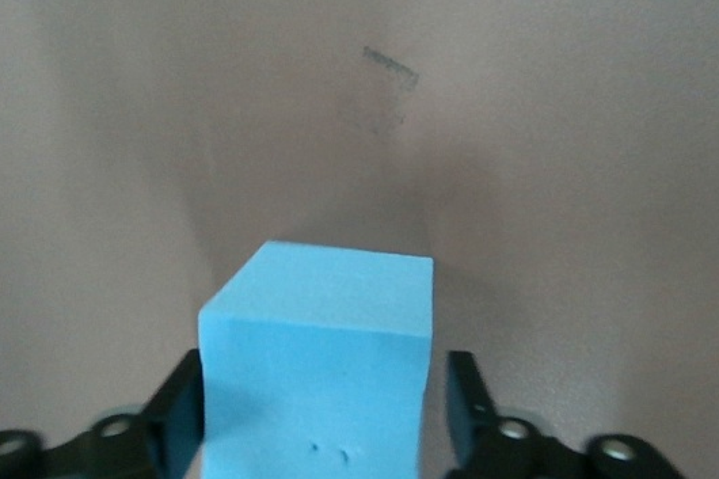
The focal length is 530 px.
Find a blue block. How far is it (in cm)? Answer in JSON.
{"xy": [314, 339], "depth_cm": 12.6}
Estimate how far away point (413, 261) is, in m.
0.176
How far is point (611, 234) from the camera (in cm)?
17.1
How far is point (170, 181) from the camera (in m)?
0.185
